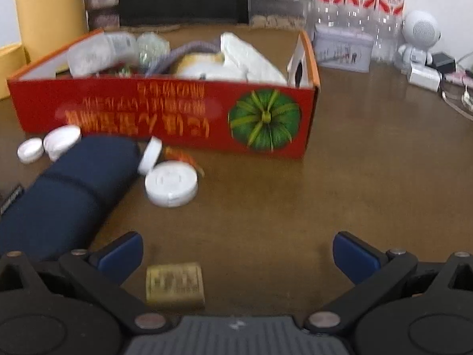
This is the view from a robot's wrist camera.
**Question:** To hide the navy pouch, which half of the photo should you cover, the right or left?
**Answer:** left

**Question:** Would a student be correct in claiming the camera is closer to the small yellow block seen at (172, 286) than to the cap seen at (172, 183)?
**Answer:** yes

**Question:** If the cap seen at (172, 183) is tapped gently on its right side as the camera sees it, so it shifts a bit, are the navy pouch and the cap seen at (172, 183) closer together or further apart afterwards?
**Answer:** closer together

